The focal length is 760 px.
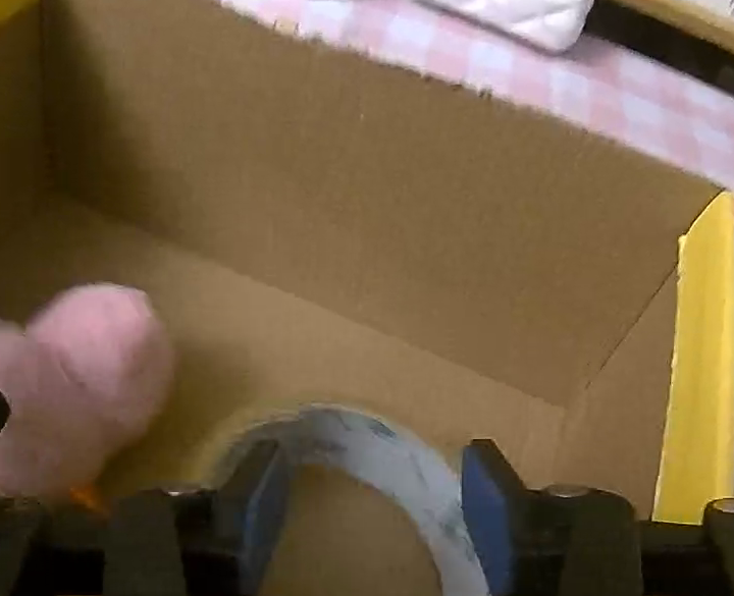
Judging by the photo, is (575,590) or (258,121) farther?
(258,121)

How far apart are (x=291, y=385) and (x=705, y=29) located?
44.1 cm

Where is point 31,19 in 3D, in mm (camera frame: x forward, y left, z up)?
(238, 119, 98)

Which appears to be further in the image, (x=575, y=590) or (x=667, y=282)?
(x=667, y=282)

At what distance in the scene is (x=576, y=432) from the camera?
25.9 centimetres

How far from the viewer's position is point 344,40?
1.444 ft

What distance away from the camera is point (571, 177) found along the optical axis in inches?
8.68

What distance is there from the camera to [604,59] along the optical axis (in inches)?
19.66

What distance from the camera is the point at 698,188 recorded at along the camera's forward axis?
210 millimetres

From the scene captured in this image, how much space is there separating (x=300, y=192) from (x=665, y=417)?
0.463 feet

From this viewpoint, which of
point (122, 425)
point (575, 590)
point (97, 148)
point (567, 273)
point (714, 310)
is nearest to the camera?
point (575, 590)

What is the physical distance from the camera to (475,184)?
0.762 feet

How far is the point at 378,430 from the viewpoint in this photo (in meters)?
0.23

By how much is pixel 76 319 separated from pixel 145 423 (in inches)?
1.56

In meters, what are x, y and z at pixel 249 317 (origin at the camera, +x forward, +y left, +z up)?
(0.287, 0.045, -0.007)

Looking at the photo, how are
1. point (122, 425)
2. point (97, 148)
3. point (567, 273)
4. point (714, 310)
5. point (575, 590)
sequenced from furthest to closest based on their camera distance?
point (97, 148) > point (567, 273) > point (122, 425) > point (714, 310) > point (575, 590)

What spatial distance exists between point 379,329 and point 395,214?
56 millimetres

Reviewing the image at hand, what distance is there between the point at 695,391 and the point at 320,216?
14.2cm

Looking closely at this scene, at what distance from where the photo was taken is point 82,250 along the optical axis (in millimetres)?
291

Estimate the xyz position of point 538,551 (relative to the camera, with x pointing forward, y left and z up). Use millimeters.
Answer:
(87, -21, -31)

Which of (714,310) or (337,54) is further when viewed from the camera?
(337,54)

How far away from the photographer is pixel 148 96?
0.827ft

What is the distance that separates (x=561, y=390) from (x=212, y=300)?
13.7 cm
